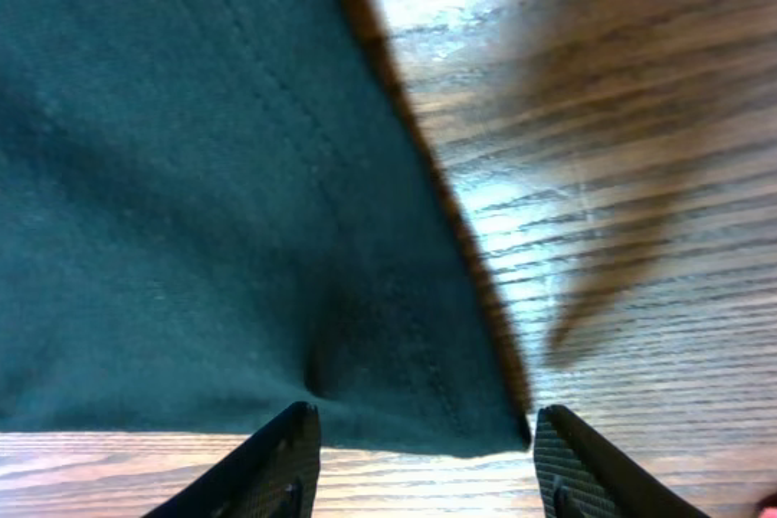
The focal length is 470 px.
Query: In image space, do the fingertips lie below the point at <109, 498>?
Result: No.
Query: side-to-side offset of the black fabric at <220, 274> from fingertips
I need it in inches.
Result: Maybe 1.7 inches left.
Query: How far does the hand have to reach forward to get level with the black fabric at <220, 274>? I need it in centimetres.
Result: It's 1.8 centimetres.
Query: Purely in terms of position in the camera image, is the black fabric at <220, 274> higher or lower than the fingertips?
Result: In the camera image, the black fabric at <220, 274> appears higher than the fingertips.
